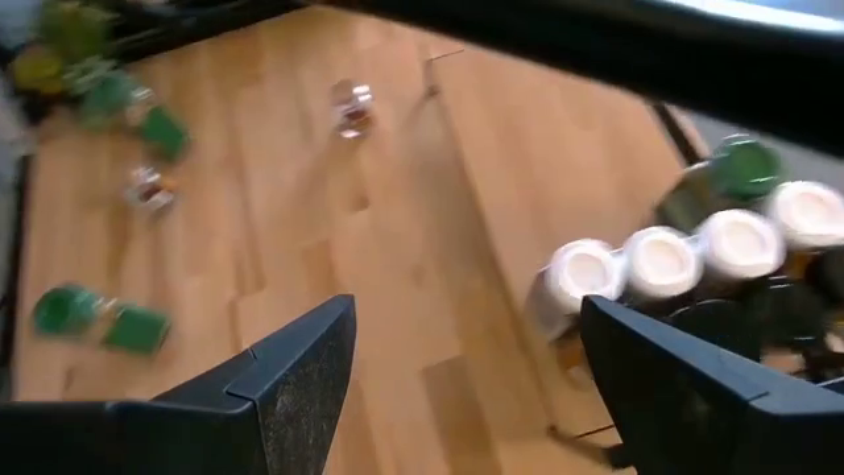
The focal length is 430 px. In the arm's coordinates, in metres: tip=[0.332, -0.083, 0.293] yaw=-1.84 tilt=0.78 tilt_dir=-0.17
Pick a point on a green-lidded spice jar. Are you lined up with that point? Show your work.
Green-lidded spice jar: at (74, 314)
Going straight down, the gripper lands at: (475, 396)
Error right in the image ≈ -0.320 m
Error up in the image ≈ 0.056 m
Image right, in the arm's axes = (cos(yaw), sin(yaw)) = (cos(-1.84), sin(-1.84)) = (-0.266, -0.964)
Image up, in the arm's axes = (-sin(yaw), cos(yaw)) = (0.964, -0.266)
Move = error right × image right + error up × image up = -0.320 × (-0.266, -0.964) + 0.056 × (0.964, -0.266) = (0.139, 0.294) m
Goal = tip + move = (0.332, -0.083) + (0.139, 0.294) = (0.471, 0.211) m
Distance to move = √(0.139² + 0.294²) = 0.325 m
Lined up (within 0.02 m)? 0.325 ≥ 0.02, so no
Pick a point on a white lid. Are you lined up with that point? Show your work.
White lid: at (663, 259)
Going straight down, the gripper lands at: (475, 396)
Error right in the image ≈ 0.118 m
Error up in the image ≈ 0.069 m
Image right, in the arm's axes = (cos(yaw), sin(yaw)) = (cos(-1.84), sin(-1.84)) = (-0.266, -0.964)
Image up, in the arm's axes = (-sin(yaw), cos(yaw)) = (0.964, -0.266)
Move = error right × image right + error up × image up = 0.118 × (-0.266, -0.964) + 0.069 × (0.964, -0.266) = (0.035, -0.132) m
Goal = tip + move = (0.332, -0.083) + (0.035, -0.132) = (0.367, -0.215) m
Distance to move = √(0.035² + (-0.132)²) = 0.137 m
Lined up (within 0.02 m)? 0.137 ≥ 0.02, so no
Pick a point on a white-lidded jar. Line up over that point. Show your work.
White-lidded jar: at (740, 238)
Going straight down, the gripper lands at: (475, 396)
Error right in the image ≈ 0.167 m
Error up in the image ≈ 0.080 m
Image right, in the arm's axes = (cos(yaw), sin(yaw)) = (cos(-1.84), sin(-1.84)) = (-0.266, -0.964)
Image up, in the arm's axes = (-sin(yaw), cos(yaw)) = (0.964, -0.266)
Move = error right × image right + error up × image up = 0.167 × (-0.266, -0.964) + 0.080 × (0.964, -0.266) = (0.033, -0.182) m
Goal = tip + move = (0.332, -0.083) + (0.033, -0.182) = (0.365, -0.265) m
Distance to move = √(0.033² + (-0.182)²) = 0.185 m
Already lined up (within 0.02 m)? 0.185 ≥ 0.02, so no
